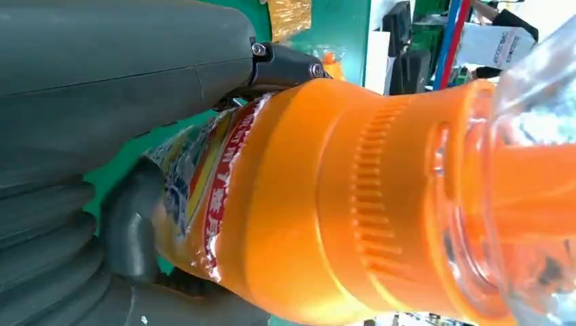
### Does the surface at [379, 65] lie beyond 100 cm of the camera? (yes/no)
no

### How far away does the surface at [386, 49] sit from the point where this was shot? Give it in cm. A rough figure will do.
79 cm

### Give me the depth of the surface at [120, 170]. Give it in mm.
285 mm

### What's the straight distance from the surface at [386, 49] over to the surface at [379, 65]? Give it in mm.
46 mm

